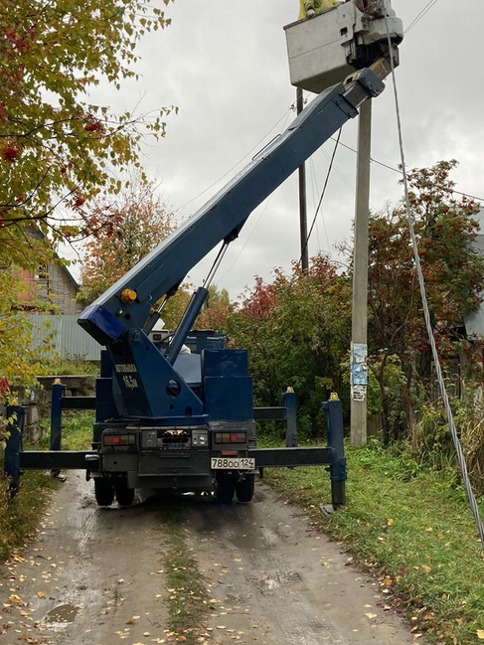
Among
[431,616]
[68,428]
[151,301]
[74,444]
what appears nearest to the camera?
[431,616]

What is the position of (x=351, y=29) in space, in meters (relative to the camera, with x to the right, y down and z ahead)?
(1.51, -4.06, 10.22)

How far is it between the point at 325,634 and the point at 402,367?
998 cm

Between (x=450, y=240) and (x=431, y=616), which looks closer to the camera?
(x=431, y=616)

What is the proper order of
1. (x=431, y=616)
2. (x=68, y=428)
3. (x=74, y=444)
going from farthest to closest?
(x=68, y=428), (x=74, y=444), (x=431, y=616)

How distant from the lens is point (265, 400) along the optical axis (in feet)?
57.9

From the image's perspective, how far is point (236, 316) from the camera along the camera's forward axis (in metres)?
19.0

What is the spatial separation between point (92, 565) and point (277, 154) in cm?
545

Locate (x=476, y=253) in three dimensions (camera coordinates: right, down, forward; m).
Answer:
(5.40, -1.59, 17.26)

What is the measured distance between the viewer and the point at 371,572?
23.4 ft

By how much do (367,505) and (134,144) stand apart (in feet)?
17.0

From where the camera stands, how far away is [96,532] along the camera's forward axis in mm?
9112

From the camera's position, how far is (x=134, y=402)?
29.8 ft

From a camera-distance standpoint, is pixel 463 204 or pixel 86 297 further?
pixel 86 297

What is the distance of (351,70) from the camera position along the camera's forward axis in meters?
10.5

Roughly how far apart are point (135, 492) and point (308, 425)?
16.7 ft

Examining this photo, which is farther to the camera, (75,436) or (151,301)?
(75,436)

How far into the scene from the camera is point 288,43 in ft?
35.6

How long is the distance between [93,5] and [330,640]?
5636 mm

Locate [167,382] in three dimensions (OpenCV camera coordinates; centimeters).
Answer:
(-90, 71, 892)

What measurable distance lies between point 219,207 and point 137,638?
5.17 metres

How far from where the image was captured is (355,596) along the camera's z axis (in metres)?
6.60

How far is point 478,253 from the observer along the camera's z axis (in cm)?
1745
